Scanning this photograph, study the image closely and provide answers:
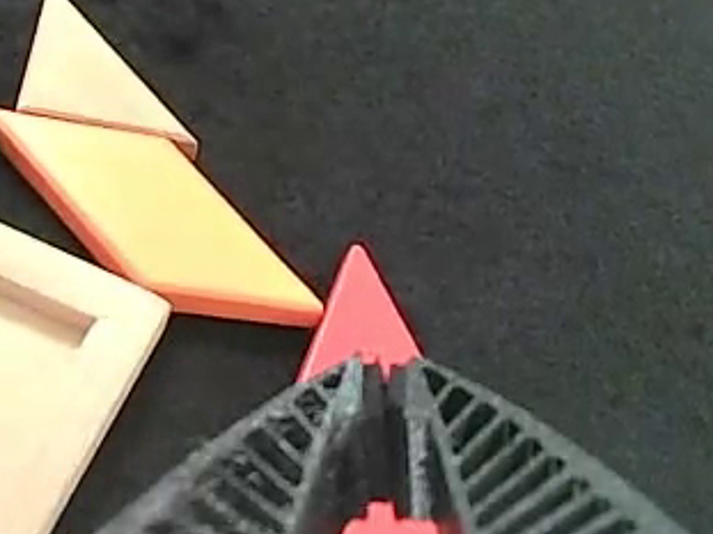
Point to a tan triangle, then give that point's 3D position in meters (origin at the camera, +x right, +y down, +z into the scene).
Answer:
(92,79), at (-0.054, -0.039, 0.219)

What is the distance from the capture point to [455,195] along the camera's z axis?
0.230 metres

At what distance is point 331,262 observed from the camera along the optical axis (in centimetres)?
21.4

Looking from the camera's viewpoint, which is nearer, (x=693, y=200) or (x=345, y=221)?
(x=345, y=221)

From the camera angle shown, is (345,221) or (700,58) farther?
(700,58)

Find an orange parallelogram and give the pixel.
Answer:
[152,221]

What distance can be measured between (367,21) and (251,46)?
3.1 cm

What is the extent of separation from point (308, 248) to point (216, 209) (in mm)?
20

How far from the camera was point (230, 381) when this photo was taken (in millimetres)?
198

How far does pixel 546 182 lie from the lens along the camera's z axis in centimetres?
23.9

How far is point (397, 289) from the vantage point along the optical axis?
0.215m

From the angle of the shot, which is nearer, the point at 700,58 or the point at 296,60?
the point at 296,60

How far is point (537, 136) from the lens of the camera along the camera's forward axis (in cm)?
24.5

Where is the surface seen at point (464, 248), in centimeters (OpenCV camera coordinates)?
(2.3, -0.4, 22.4)

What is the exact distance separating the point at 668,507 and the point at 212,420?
9.2 centimetres

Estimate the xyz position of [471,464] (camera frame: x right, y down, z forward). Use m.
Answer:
(0.012, 0.021, 0.110)

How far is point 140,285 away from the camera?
20.0 centimetres

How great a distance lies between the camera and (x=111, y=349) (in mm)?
190

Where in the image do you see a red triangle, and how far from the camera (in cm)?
(358, 322), 20.8 cm

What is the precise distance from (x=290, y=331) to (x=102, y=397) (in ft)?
0.125
